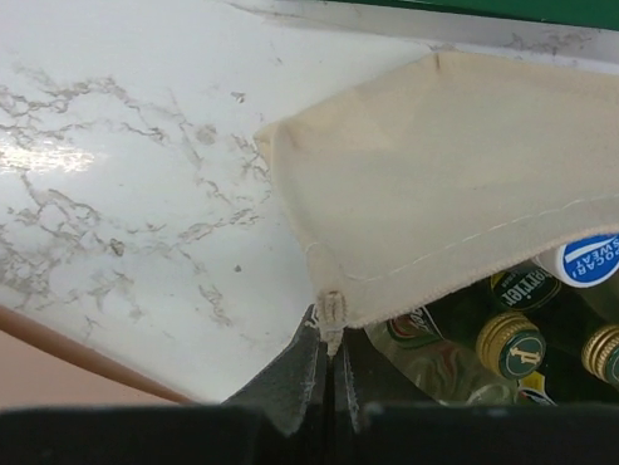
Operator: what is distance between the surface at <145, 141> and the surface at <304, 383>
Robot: 0.267 metres
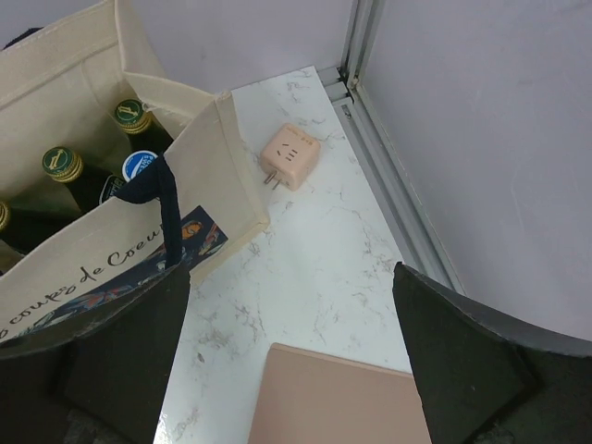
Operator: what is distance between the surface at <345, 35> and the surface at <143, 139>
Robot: 0.345 metres
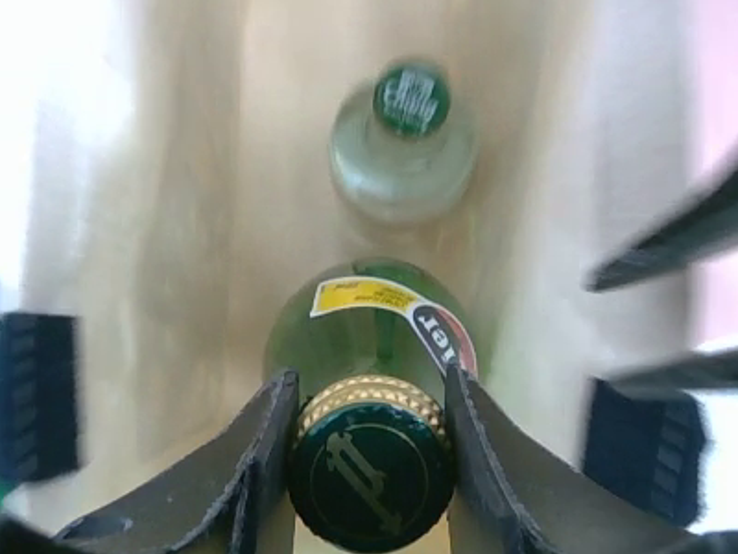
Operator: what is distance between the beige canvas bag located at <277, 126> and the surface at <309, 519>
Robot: 0.369 metres
